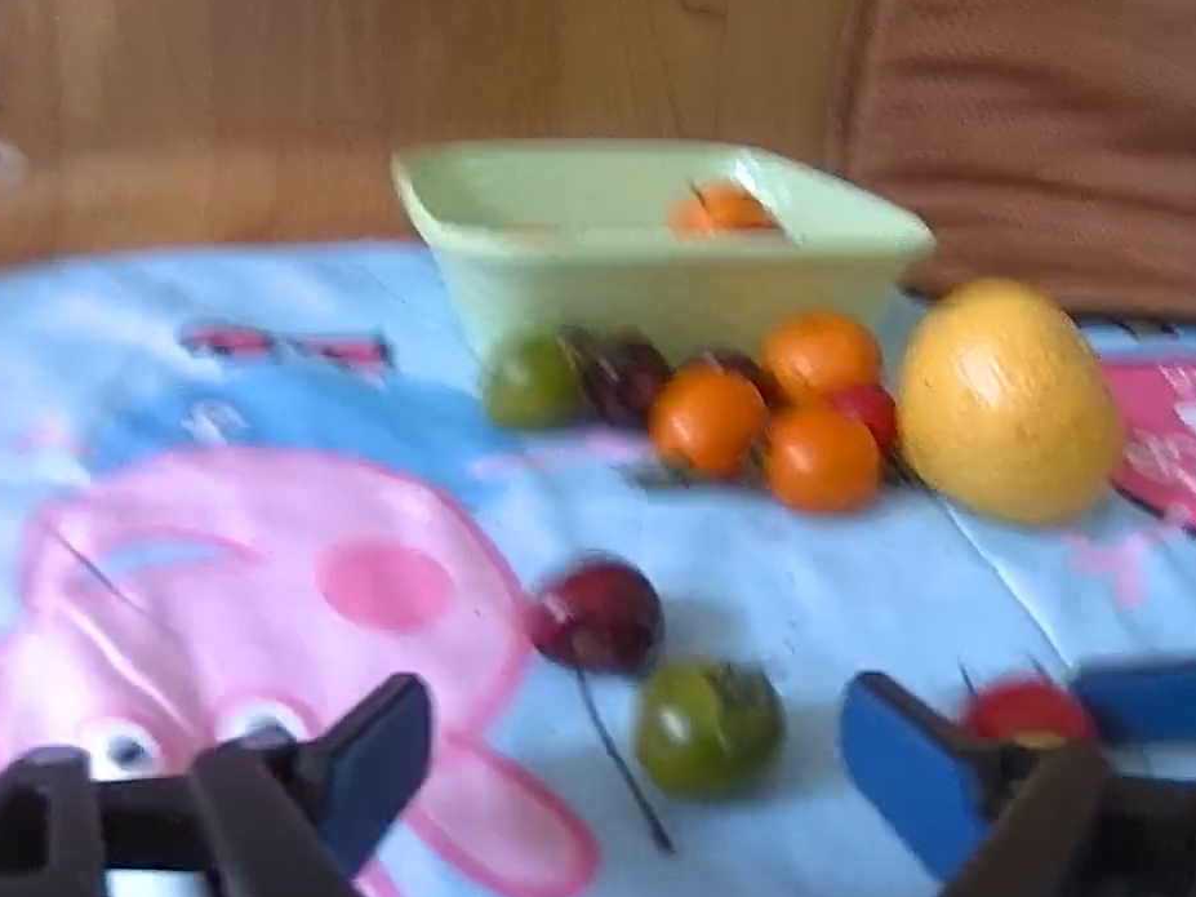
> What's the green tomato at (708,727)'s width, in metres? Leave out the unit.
0.026
